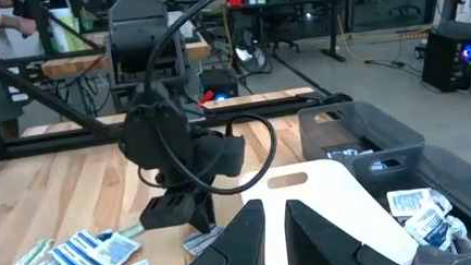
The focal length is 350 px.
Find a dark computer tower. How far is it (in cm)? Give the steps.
Pixel: (451, 49)
Edges: (444, 92), (454, 34)
Size in pixels = √((454 − 444)² + (92 − 34)²) = 59 px
Real size ≈ 48.1 cm
Distance = focal length × real size / size in pixels = 350 × 48.1 / 59 = 285.3 cm
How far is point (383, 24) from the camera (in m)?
4.500
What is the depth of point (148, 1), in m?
0.365
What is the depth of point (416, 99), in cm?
301.2
